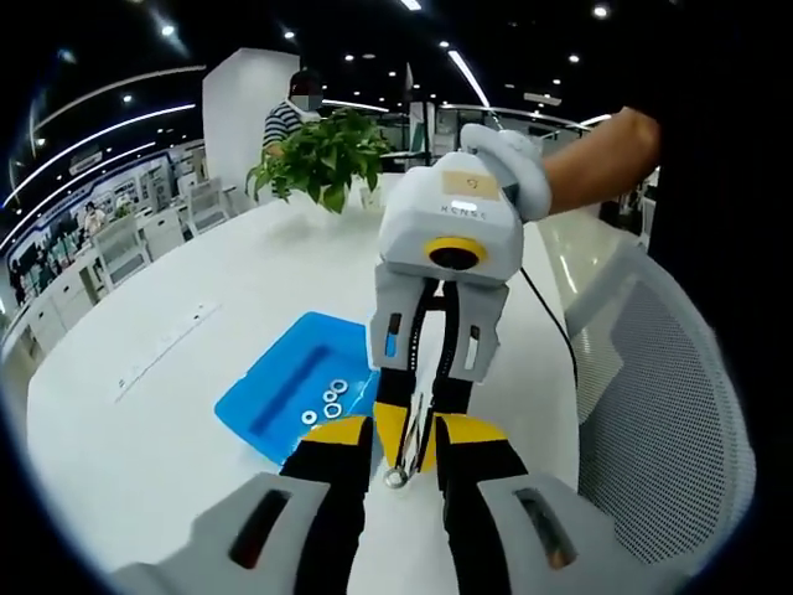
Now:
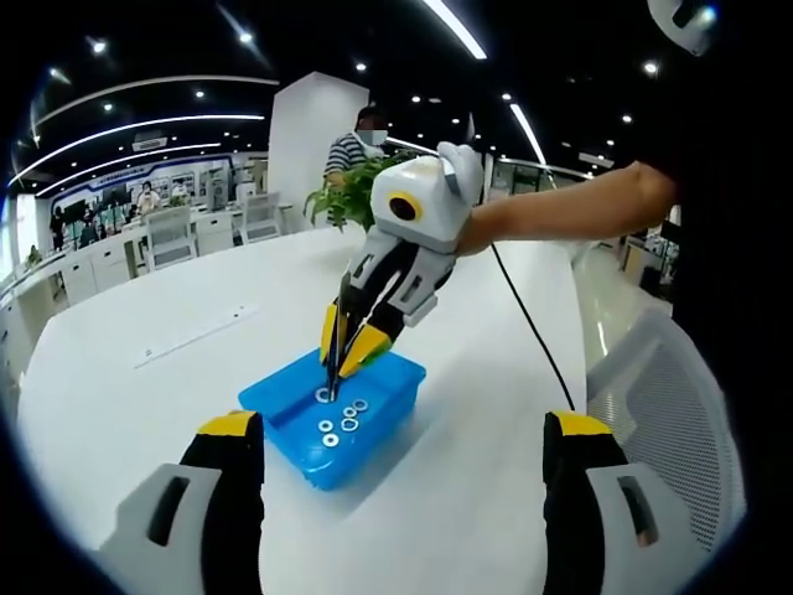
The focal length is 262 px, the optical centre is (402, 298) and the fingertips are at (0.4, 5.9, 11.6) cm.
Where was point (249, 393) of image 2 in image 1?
[225, 402]
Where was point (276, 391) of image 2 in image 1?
[250, 393]
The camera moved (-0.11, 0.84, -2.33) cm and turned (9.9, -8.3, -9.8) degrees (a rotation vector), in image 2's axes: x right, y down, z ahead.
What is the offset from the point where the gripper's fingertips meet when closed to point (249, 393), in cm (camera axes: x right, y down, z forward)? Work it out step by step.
In image 1: (225, 402)
Lens distortion: noticeable, but triangulation still works here
Corrected for the turn = (225, 402) rotated by (-9.9, 8.3, 9.8) degrees = (247, 417)
Shift in y = 417 - 393 = 24 px
Pixels from centre = 417 - 298 = 119 px
Depth = (focal length * move down - pixels from centre * move ahead) / shift = (262 * 0.84 - 119 * (-2.33)) / 24 = (220.08 - (-277.27)) / 24 = 497.35 / 24 = 20.7 cm
Right of the camera ~ -14.5 cm
Down from the camera ~ 9.0 cm
From the fingertips = (right, down, depth) - fingertips = (-14.5, 9.0, 20.7) - (0.4, 5.9, 11.6) = (-14.9, 3.1, 9.1) cm
Would closing now pinch that exact spot? no
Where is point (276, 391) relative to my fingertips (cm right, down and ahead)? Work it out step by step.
In image 1: (250, 393)
Lens distortion: too large to triangulate
Depth by eye ~ 24.7 cm
Right of the camera ~ -13.5 cm
Down from the camera ~ 9.9 cm
From the fingertips = (right, down, depth) - fingertips = (-13.5, 9.9, 24.7) - (0.4, 5.9, 11.6) = (-13.9, 4.0, 13.1) cm
Would closing now pinch that exact spot? no
